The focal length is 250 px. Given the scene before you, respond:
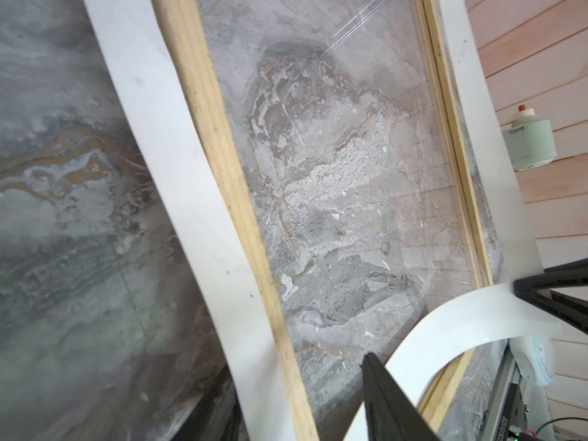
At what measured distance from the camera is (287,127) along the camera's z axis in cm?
15.6

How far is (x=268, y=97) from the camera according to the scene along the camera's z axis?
0.150 meters

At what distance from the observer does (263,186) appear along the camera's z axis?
14.0 cm

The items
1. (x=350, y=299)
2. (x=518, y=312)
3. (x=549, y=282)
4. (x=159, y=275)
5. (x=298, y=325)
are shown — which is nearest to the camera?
(x=159, y=275)

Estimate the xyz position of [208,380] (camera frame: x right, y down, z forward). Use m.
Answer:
(-0.037, 0.066, 0.109)

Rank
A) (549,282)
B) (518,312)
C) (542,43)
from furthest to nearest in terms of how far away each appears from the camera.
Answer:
(542,43)
(518,312)
(549,282)

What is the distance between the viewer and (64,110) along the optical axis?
0.093 meters

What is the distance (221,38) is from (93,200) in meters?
0.100

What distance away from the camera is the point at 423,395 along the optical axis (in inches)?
7.85

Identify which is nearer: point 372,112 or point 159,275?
point 159,275

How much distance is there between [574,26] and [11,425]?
0.725 meters

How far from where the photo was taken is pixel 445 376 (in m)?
0.214

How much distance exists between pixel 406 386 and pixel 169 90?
0.235 m

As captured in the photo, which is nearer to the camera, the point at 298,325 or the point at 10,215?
the point at 10,215

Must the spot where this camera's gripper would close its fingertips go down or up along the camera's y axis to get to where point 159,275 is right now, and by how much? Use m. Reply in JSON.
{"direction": "up", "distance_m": 0.032}

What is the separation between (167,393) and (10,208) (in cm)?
8.1

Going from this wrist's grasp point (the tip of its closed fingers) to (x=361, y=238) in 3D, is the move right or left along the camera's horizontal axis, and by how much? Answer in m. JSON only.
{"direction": "right", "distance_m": 0.049}

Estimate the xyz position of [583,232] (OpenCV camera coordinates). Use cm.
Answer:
(53.5, 2.0, 43.6)

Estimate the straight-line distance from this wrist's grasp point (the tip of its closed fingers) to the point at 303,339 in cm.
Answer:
5.1

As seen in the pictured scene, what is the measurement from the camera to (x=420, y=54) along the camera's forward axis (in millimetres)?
306

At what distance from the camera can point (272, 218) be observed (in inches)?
5.55

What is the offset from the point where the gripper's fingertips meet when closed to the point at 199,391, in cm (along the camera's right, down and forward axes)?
(-4.3, 1.5, 1.4)

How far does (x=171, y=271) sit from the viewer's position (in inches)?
4.17

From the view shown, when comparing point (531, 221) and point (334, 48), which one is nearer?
point (334, 48)

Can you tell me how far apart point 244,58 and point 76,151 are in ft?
0.311

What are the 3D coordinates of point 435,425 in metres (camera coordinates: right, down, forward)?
(0.111, 0.150, 0.185)

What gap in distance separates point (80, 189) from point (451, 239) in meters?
0.339
